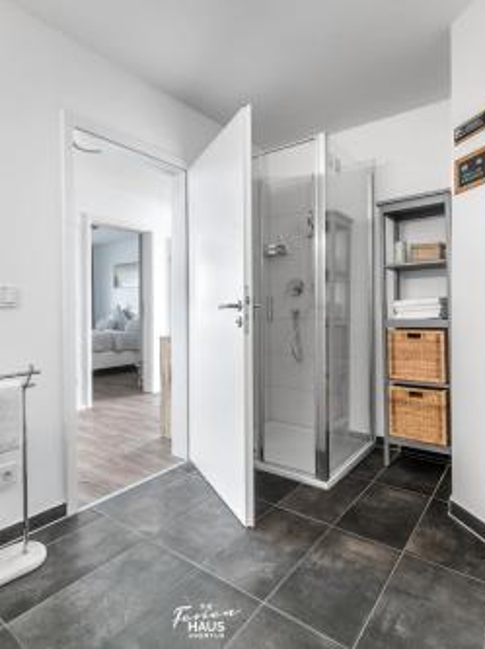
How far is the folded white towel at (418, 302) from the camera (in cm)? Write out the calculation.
Edge pixels: (392, 302), (445, 301)
Physical size ≈ 34.0 cm
Size in the image = √((445 - 392)² + (302 - 301)²) = 53 px
Focal length ≈ 400 px
Depth = focal length · physical size / size in the image = 400 · 34.0 / 53 = 256.6 cm
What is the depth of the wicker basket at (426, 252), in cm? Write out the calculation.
Edge pixels: (407, 253), (445, 251)
Physical size ≈ 25.4 cm
Size in the image = √((445 - 407)² + (253 - 251)²) = 38 px
Depth = focal length · physical size / size in the image = 400 · 25.4 / 38 = 267.4 cm
